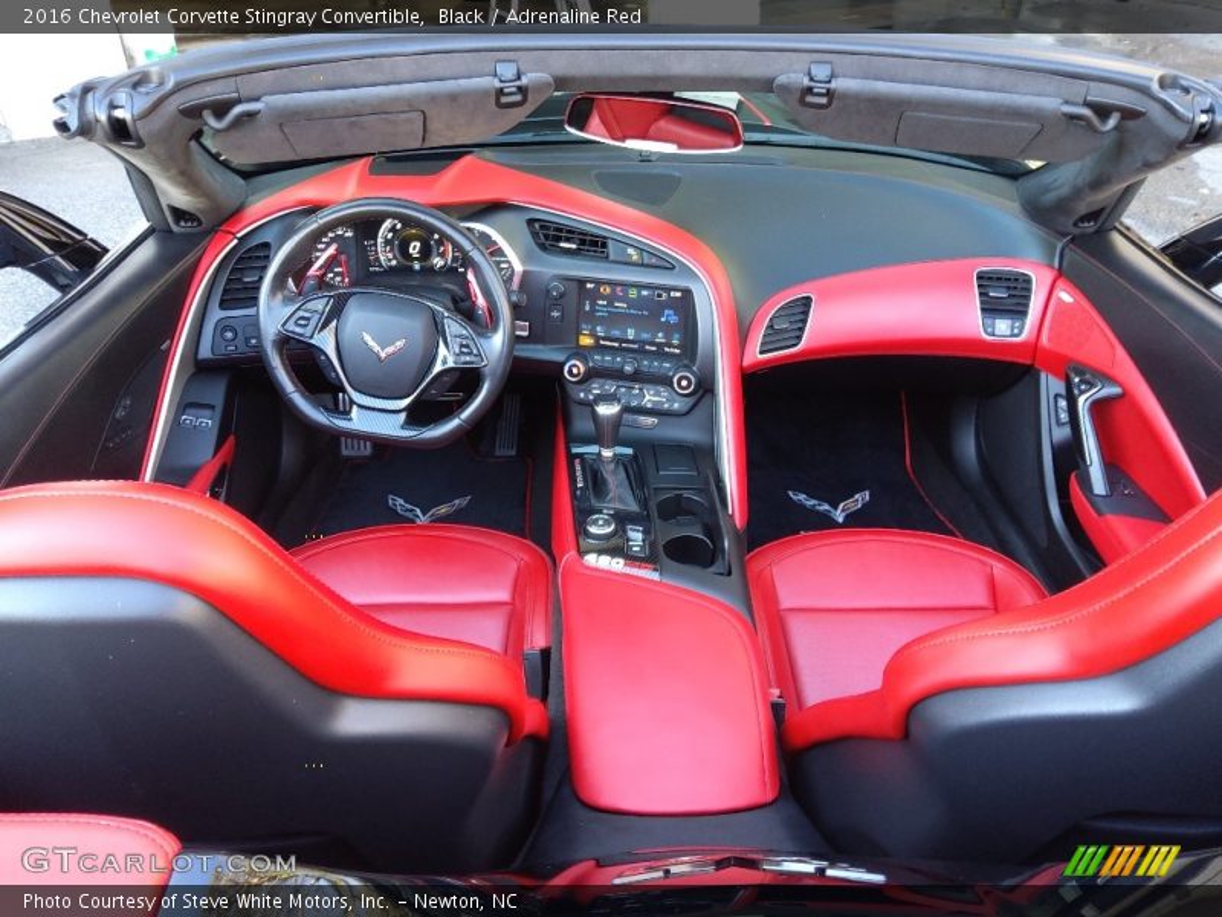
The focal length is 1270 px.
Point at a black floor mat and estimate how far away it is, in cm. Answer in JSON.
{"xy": [429, 491], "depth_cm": 229.2}
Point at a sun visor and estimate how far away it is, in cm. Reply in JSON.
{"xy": [378, 119], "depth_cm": 153.4}
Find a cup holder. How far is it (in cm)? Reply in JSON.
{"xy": [688, 529], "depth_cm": 176.1}
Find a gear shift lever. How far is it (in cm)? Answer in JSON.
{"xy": [610, 463], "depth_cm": 186.5}
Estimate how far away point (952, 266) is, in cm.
195.4
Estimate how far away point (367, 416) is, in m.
1.74
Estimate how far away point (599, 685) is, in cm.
157.0
